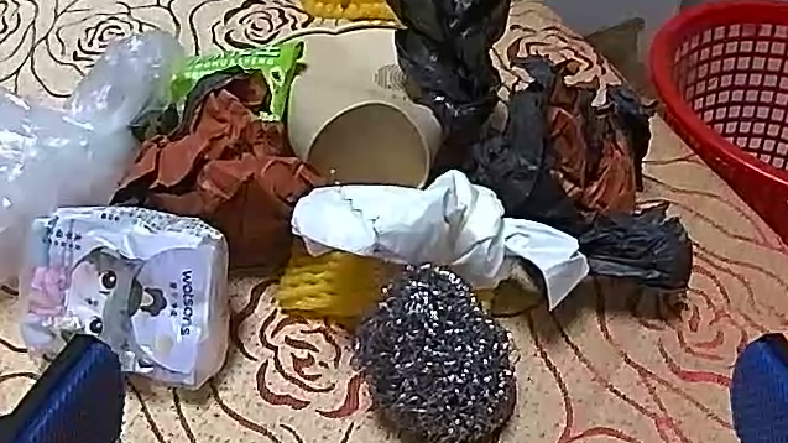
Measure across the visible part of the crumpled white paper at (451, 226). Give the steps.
True size ≈ 9.0 cm
Opposite edges: (308, 194), (583, 256)
Size in pixels = sqrt((583 - 308)^2 + (256 - 194)^2) = 282 px
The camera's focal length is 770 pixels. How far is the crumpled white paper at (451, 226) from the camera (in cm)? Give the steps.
Distance = focal length * true size / size in pixels = 770 * 9.0 / 282 = 24.6 cm
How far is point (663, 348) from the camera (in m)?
0.26
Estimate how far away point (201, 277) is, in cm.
24.0
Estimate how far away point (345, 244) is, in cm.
22.4
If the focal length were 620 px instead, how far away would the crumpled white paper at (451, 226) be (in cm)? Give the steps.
Distance = focal length * true size / size in pixels = 620 * 9.0 / 282 = 19.8 cm
